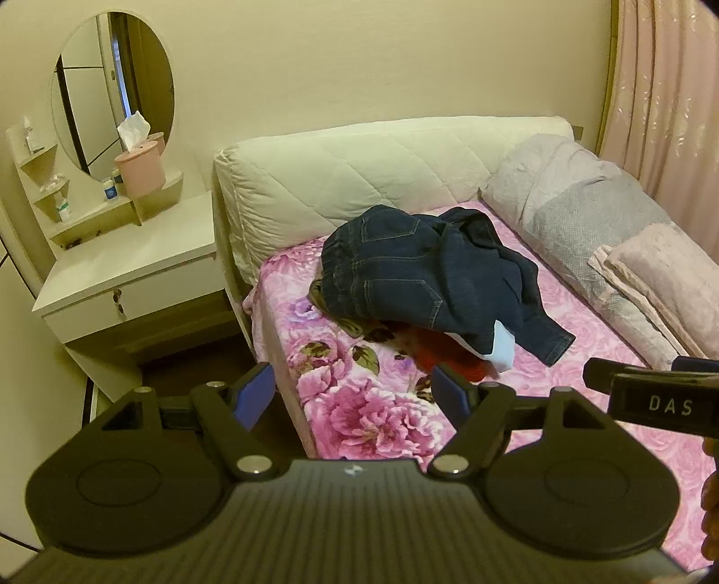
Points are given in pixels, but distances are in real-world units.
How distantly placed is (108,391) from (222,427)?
1230 millimetres

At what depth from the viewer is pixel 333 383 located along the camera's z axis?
60.9cm

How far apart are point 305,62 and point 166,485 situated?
107.4 cm

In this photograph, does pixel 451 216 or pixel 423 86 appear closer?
pixel 451 216

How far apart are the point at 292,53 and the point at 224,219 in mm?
583

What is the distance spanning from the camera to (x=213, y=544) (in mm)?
38

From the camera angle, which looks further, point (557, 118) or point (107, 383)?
point (557, 118)

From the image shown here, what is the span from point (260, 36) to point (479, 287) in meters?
0.900

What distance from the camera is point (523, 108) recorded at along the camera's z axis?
3.957ft

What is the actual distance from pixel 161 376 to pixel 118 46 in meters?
2.663

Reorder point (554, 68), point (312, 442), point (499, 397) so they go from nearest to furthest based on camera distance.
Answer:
point (499, 397) → point (312, 442) → point (554, 68)

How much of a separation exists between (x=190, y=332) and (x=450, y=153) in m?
1.196

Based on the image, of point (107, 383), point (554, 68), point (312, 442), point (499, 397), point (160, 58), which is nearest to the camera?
point (499, 397)

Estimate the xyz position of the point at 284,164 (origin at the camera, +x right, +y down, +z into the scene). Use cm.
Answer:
(-18.9, -33.6, 86.3)

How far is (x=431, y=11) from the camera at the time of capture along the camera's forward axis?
33.36 inches

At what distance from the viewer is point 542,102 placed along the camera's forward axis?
4.005ft

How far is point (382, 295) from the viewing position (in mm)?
611

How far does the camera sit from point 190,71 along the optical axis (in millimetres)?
730

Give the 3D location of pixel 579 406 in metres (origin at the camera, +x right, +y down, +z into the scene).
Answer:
(0.065, 0.035, 0.076)

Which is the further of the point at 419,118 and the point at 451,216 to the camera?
the point at 419,118

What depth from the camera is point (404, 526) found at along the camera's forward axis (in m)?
0.044

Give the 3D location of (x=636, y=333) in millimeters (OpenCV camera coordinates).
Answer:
(676, 113, 580)

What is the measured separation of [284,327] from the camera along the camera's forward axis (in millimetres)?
719
